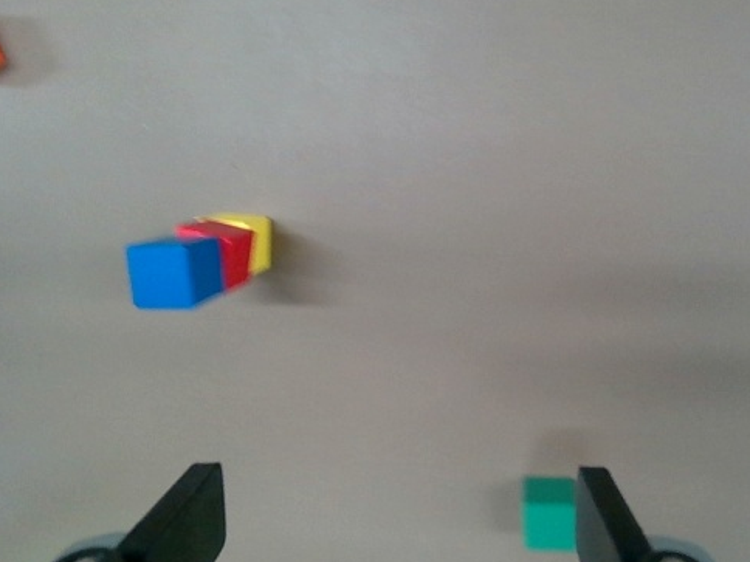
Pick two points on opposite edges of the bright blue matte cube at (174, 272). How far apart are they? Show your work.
True size ≈ 5.3 cm
Edges: (174, 237), (174, 308)
Apparent size = 308 - 237 = 71 px
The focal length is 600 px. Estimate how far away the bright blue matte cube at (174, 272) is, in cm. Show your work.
Distance from the camera = focal length × true size / apparent size = 600 × 5.3 / 71 = 44.8 cm
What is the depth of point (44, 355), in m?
0.646
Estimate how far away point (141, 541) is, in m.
0.115
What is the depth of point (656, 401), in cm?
56.3
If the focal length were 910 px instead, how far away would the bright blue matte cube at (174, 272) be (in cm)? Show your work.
Distance from the camera = focal length × true size / apparent size = 910 × 5.3 / 71 = 67.9 cm
